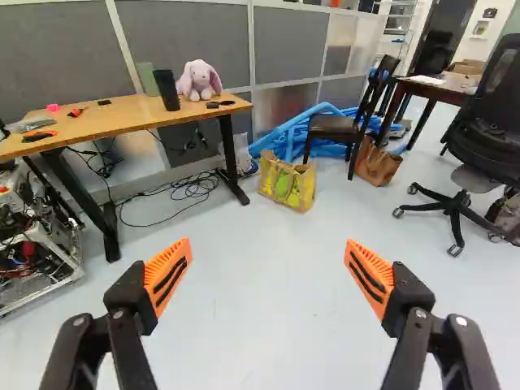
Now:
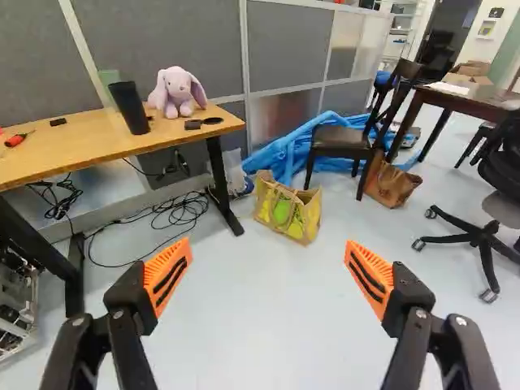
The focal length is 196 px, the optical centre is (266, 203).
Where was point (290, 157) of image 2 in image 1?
[290, 143]
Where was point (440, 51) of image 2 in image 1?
[438, 51]
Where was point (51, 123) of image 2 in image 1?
[99, 103]
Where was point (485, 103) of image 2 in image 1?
[454, 91]
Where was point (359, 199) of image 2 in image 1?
[350, 179]
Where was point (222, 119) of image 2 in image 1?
[234, 102]
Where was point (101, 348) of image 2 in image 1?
on the gripper
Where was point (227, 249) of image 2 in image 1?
[235, 217]
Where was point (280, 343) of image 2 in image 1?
[280, 278]
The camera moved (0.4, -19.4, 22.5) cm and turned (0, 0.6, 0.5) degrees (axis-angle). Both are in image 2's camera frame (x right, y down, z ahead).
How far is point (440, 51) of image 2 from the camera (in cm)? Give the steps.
Same point in image 1: (438, 51)
Lens distortion: too large to triangulate
Estimated depth ≈ 509.8 cm
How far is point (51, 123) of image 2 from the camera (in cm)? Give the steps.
Same point in image 1: (99, 103)
Lens distortion: too large to triangulate
Estimated depth ≈ 82.6 cm
